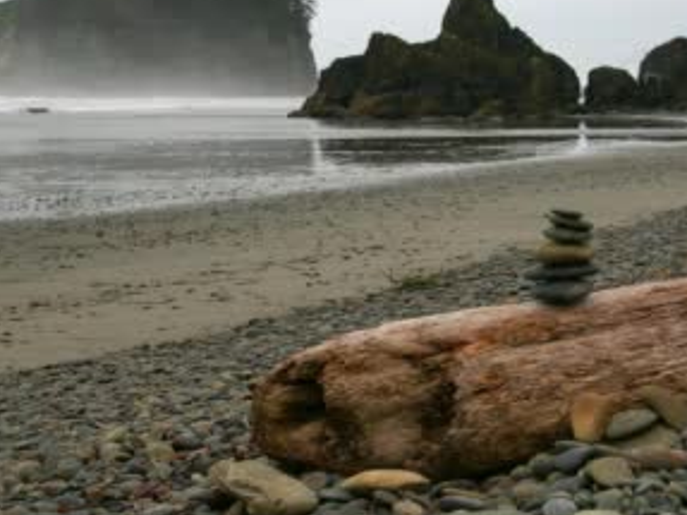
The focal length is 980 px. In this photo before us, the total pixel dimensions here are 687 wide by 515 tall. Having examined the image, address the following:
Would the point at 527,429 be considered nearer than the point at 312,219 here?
Yes

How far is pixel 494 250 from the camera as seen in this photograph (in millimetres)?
12474

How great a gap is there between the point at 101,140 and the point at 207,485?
3763 centimetres

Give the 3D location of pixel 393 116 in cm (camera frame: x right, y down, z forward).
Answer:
(334, -933, 6415)

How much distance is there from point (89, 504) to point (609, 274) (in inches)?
232

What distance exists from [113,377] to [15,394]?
0.68m

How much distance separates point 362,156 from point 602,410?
26.5 m

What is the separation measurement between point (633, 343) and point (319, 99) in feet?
230

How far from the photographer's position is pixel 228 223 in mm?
15786

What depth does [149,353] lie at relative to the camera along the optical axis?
820 cm

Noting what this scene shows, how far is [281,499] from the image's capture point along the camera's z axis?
12.9 feet

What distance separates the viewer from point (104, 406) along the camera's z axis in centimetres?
651

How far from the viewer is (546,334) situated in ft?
14.7

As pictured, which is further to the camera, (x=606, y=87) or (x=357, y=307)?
(x=606, y=87)

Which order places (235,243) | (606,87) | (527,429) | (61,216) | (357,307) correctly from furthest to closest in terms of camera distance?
(606,87) > (61,216) > (235,243) > (357,307) > (527,429)

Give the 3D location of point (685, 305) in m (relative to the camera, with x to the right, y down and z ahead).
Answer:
(1.63, 0.23, 4.57)

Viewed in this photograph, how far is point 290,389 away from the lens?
466 cm

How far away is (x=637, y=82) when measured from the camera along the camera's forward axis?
69133 mm

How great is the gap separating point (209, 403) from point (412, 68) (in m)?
63.9

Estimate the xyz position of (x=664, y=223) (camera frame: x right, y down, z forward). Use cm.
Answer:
(436, -46, 1305)

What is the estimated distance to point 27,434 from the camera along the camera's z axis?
6004 millimetres

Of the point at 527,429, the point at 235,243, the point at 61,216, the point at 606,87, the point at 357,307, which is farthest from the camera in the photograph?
the point at 606,87

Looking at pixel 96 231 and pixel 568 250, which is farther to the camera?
pixel 96 231
